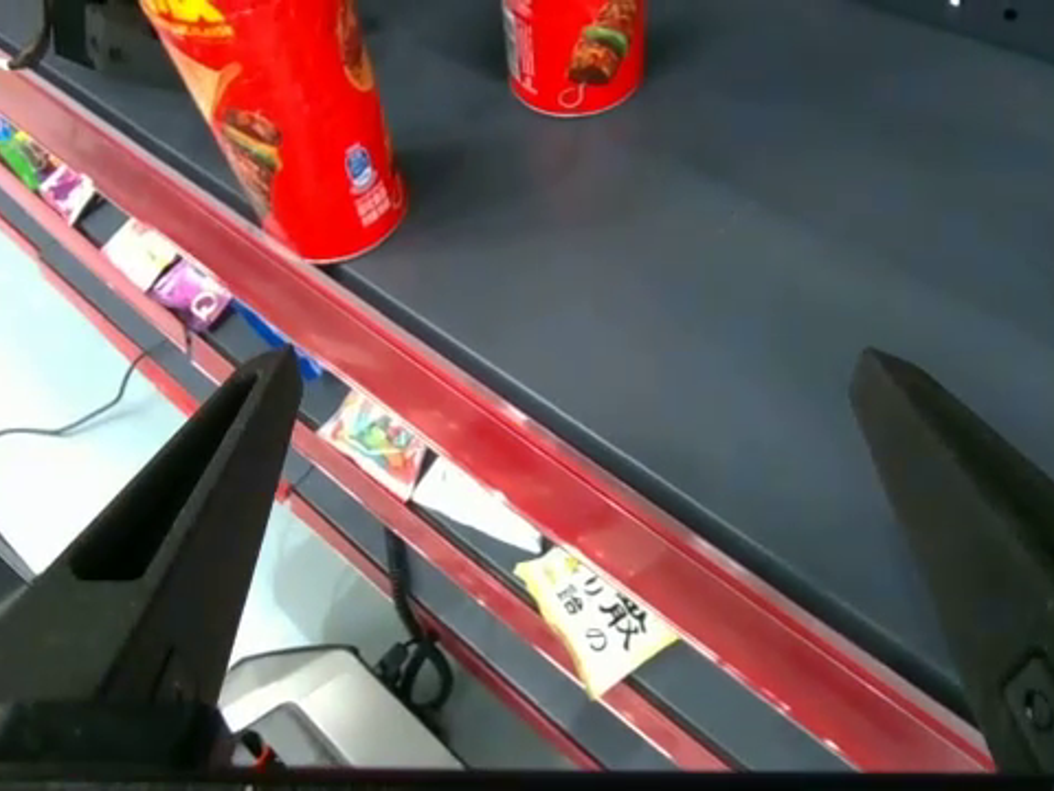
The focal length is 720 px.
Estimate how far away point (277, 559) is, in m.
1.204
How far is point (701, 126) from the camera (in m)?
0.326
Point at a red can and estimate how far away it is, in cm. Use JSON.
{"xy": [268, 56], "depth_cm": 22.3}
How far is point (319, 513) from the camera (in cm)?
116.5
